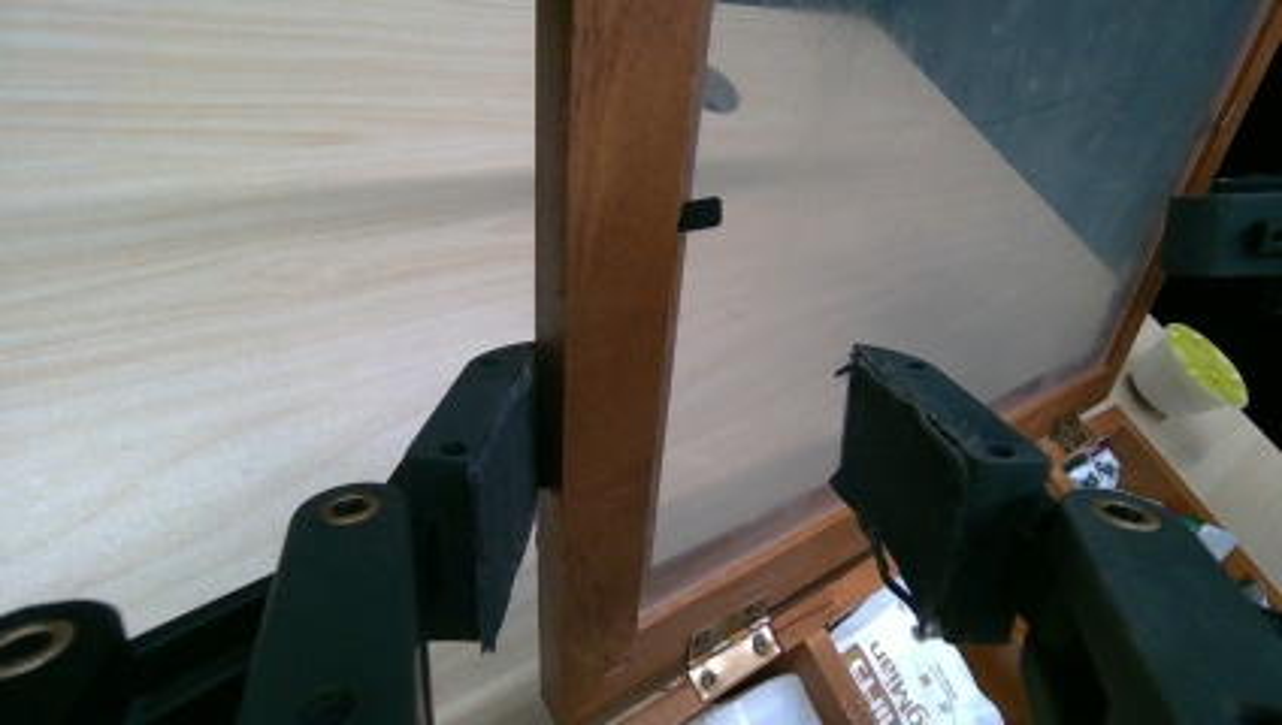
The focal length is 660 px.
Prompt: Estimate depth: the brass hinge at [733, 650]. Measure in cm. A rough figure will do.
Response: 14 centimetres.

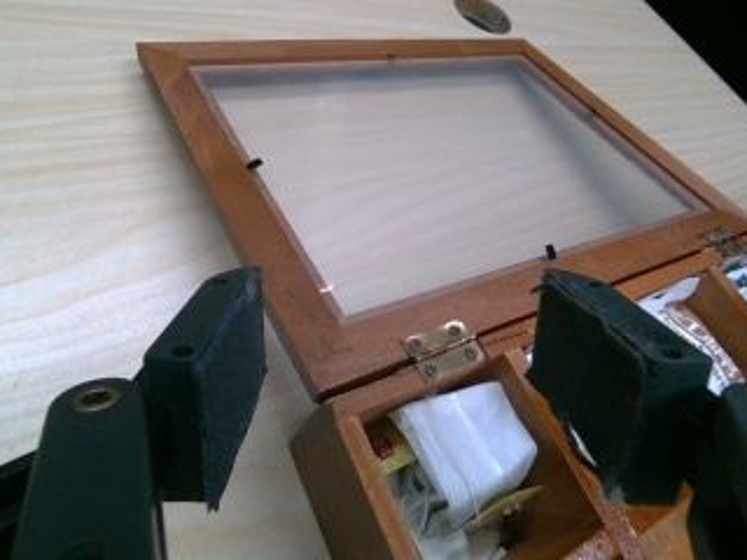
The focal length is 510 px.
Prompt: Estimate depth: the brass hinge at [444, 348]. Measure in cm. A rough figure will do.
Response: 16 centimetres.

